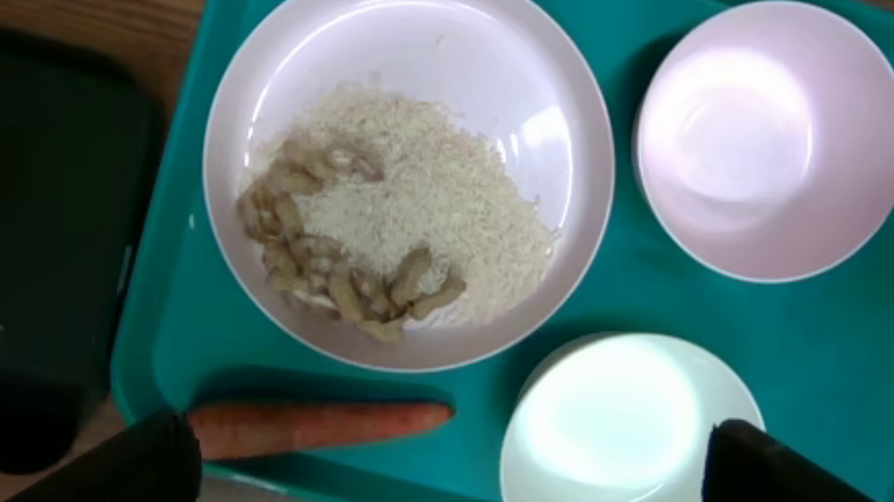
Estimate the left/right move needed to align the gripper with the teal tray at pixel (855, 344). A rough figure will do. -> Estimate: 21 cm to the right.
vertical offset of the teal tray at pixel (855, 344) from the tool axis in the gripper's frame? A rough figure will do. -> The up/down move of the end effector in its own frame that lines it up with the teal tray at pixel (855, 344) is 14 cm down.
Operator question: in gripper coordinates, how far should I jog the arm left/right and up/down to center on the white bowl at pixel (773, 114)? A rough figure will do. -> The alignment correction needed for the white bowl at pixel (773, 114) in gripper coordinates is 16 cm to the right and 3 cm down.
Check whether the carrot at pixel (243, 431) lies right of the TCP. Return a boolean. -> False
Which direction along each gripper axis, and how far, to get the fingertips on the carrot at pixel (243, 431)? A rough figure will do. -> Using the gripper's own axes, the move from the fingertips to the carrot at pixel (243, 431) is 9 cm to the left, 15 cm down and 15 cm forward.
